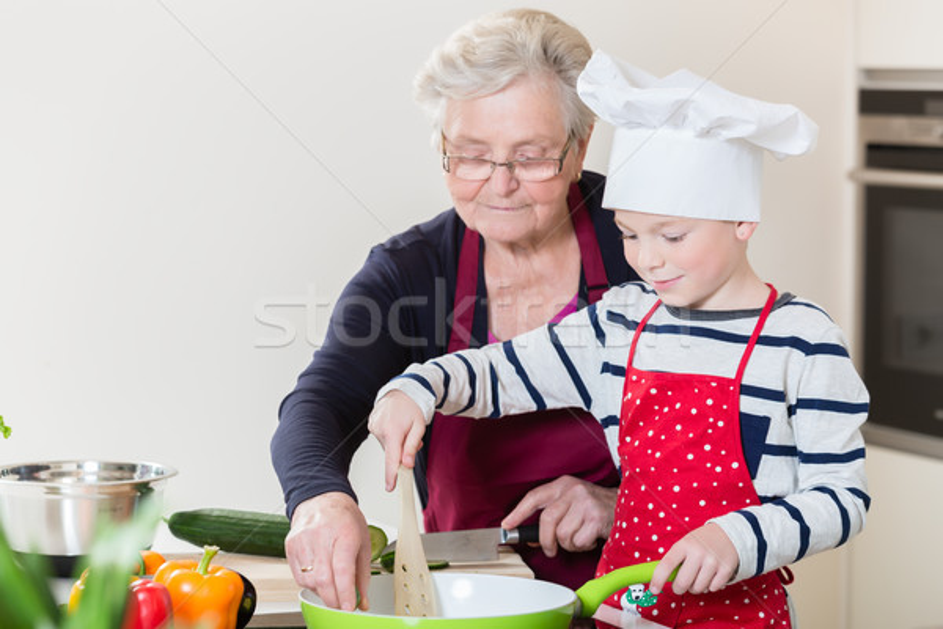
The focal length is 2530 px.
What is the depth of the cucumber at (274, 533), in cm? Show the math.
Edges: (165, 522), (386, 547)
Actual size ≈ 19.9 cm
Size in the image = √((386 - 165)² + (547 - 522)²) = 222 px
Distance from the camera = focal length × actual size / size in the image = 2530 × 19.9 / 222 = 226.8 cm
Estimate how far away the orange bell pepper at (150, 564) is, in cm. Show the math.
Edges: (140, 562), (165, 562)
Actual size ≈ 2.1 cm
Size in the image = 165 - 140 = 25 px
Distance from the camera = focal length × actual size / size in the image = 2530 × 2.1 / 25 = 212.5 cm
